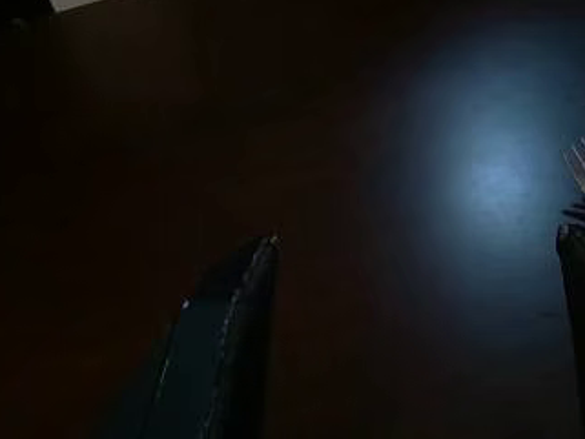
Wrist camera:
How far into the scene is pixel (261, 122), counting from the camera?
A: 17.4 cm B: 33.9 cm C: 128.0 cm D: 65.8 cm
B: 33.9 cm
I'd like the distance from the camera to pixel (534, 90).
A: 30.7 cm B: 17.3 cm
A: 30.7 cm
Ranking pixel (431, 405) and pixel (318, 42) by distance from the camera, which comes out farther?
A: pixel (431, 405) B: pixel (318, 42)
B: pixel (318, 42)
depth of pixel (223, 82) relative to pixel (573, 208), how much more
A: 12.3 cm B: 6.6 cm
A: 12.3 cm
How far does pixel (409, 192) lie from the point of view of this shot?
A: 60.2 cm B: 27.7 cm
B: 27.7 cm
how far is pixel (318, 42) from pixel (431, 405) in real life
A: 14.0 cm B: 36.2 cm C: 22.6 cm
C: 22.6 cm
